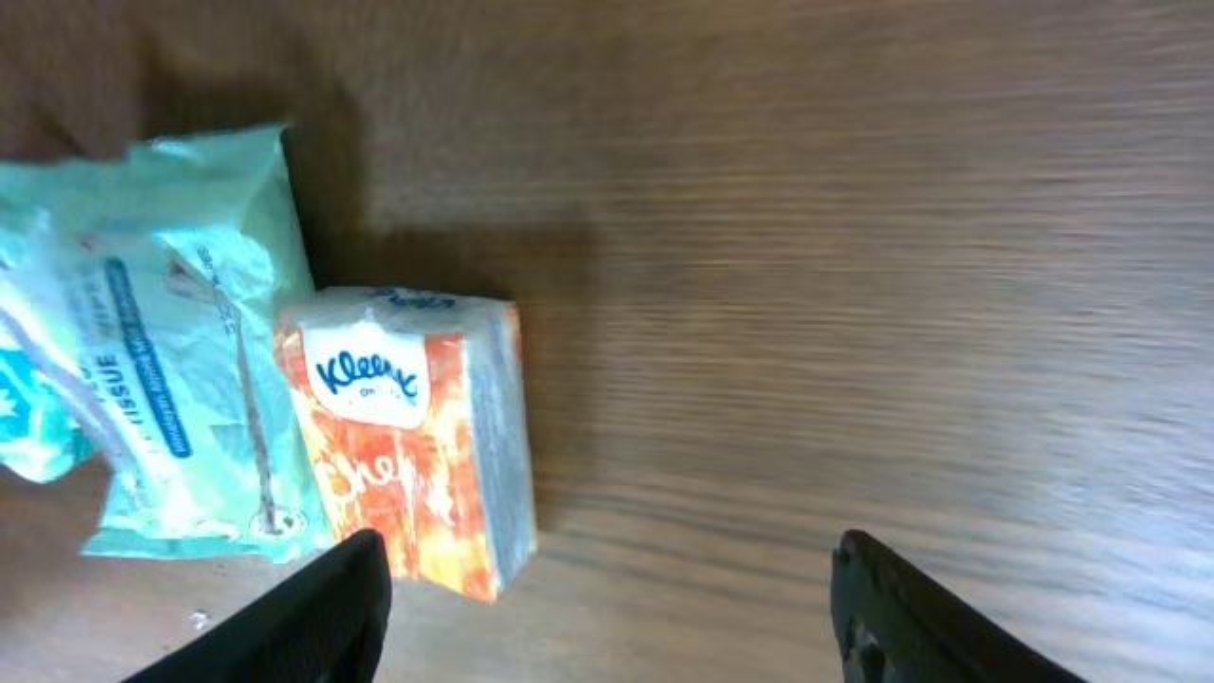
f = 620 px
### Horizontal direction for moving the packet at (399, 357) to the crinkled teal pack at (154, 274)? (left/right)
left

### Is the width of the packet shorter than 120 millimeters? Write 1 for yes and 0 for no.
1

